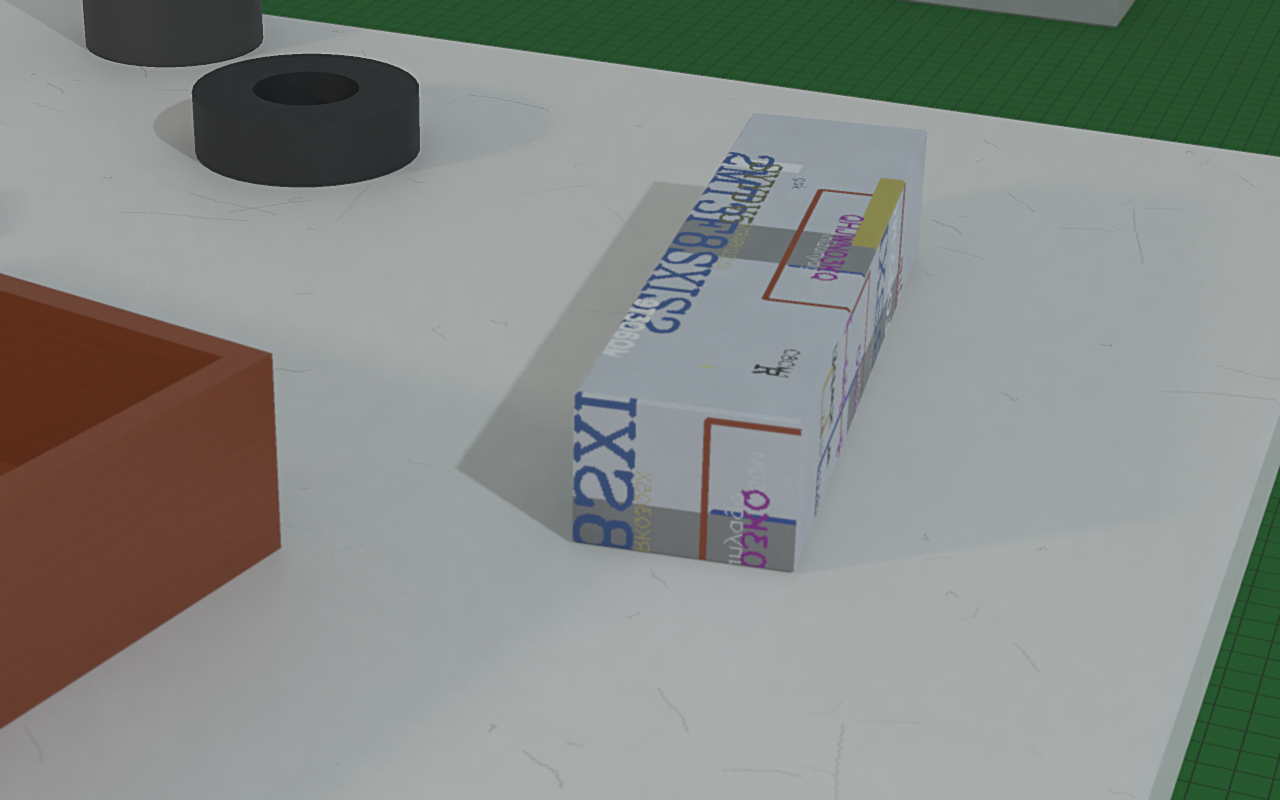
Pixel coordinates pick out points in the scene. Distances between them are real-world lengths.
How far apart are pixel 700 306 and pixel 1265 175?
0.264 metres

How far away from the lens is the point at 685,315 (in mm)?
556

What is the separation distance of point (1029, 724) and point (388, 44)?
448 millimetres

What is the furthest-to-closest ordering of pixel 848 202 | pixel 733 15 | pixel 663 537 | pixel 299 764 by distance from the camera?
pixel 733 15 → pixel 848 202 → pixel 663 537 → pixel 299 764

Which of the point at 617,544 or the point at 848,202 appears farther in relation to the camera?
the point at 848,202

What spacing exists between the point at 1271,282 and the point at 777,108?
0.188 metres

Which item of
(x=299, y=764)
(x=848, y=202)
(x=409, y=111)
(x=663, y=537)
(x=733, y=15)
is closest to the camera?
(x=299, y=764)

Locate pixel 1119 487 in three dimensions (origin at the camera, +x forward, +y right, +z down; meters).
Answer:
(0.564, 0.109, 0.020)

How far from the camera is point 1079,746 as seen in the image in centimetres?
46.8

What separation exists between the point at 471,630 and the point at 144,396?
0.290ft

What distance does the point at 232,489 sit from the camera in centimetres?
50.9

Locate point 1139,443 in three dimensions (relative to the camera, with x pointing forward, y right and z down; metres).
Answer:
(0.585, 0.118, 0.010)

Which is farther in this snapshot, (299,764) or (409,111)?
(409,111)

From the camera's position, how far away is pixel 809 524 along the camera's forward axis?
21.22 inches

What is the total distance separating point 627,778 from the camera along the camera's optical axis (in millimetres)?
455

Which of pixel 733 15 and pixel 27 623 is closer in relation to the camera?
pixel 27 623

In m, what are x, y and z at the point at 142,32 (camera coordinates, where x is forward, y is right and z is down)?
(0.817, -0.164, -0.121)

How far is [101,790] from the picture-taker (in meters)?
0.448

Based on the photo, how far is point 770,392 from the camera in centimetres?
52.1

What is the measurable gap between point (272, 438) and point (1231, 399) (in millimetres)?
240

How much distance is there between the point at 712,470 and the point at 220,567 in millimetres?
104

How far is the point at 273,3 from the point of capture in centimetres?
344.1

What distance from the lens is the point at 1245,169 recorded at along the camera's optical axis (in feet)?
2.481
